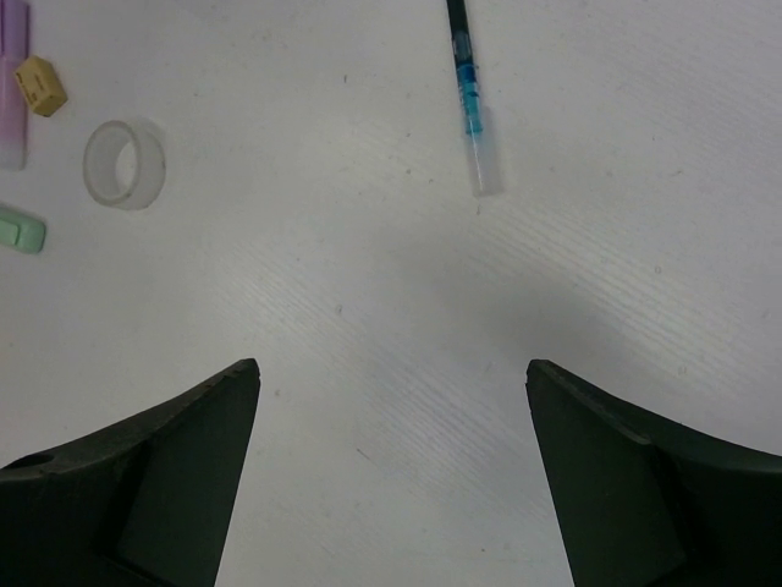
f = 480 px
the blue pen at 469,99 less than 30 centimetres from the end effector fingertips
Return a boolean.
True
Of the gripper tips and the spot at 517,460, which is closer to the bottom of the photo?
The spot at 517,460
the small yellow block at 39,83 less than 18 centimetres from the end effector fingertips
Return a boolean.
False
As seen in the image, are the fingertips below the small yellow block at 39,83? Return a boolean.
True
